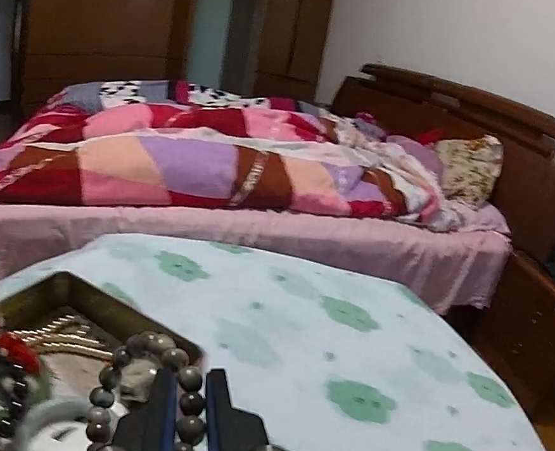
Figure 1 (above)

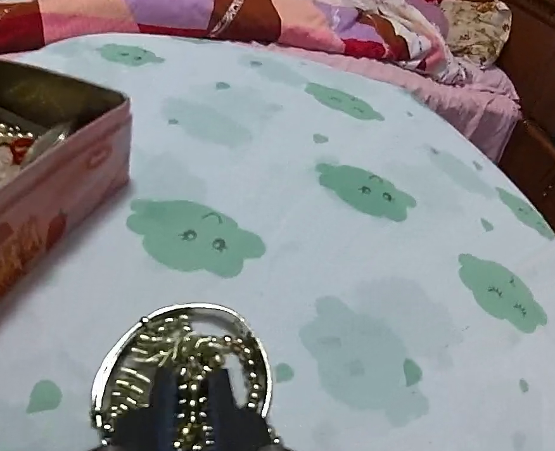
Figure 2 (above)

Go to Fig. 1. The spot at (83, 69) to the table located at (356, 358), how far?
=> 322.5 cm
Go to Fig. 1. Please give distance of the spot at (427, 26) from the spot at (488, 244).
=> 171.8 cm
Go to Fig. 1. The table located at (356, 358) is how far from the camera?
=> 35.2 cm
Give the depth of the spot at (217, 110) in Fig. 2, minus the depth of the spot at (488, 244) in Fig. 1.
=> -114.3 cm
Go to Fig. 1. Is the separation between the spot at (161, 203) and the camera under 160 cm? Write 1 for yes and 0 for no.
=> 1
